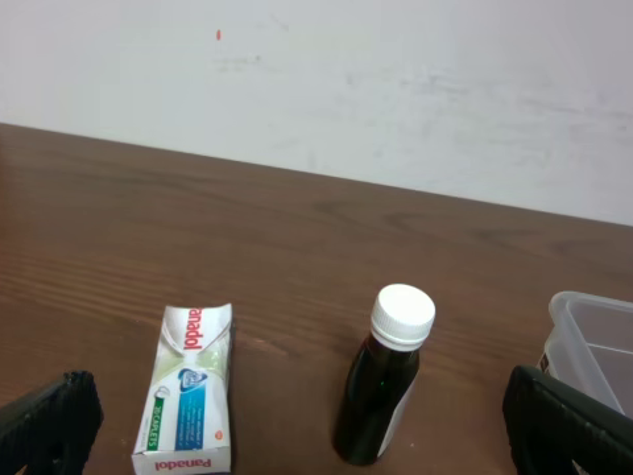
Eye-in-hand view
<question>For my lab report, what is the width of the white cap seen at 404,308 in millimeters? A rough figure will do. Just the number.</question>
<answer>28</answer>
